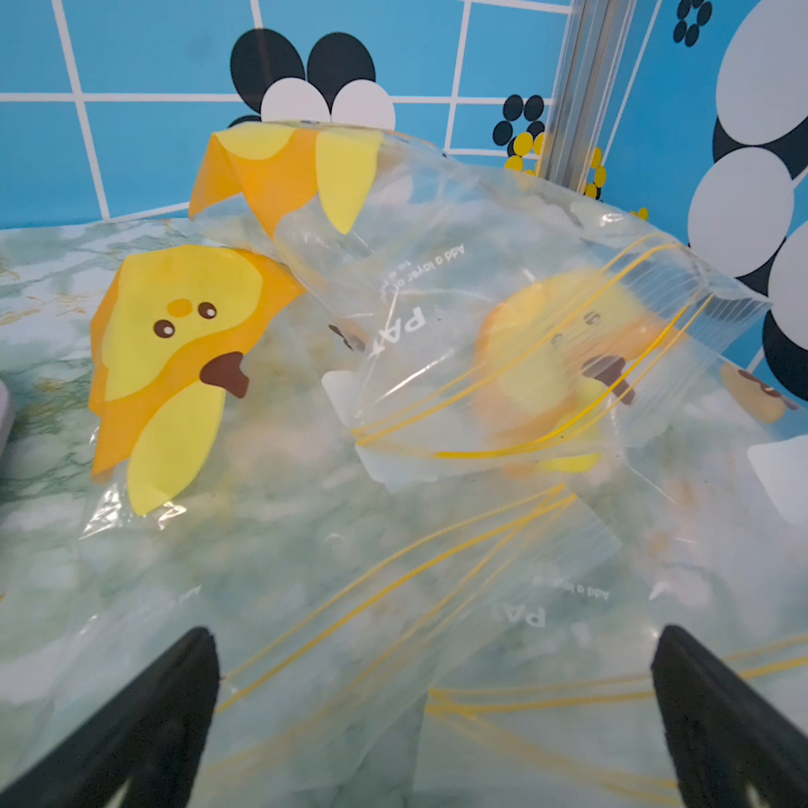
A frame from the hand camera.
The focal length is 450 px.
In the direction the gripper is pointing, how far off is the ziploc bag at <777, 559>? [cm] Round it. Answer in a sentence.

Moving straight along its axis, the tool tip reaches the level of the ziploc bag at <777, 559> after 9 cm.

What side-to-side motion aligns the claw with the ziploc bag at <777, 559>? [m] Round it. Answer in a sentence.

The lateral shift required before the jaws line up with the ziploc bag at <777, 559> is 0.16 m right.

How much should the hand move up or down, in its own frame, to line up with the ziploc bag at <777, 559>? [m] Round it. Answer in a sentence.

The gripper's vertical error to the ziploc bag at <777, 559>, expressed in its own frame, is 0.06 m down.

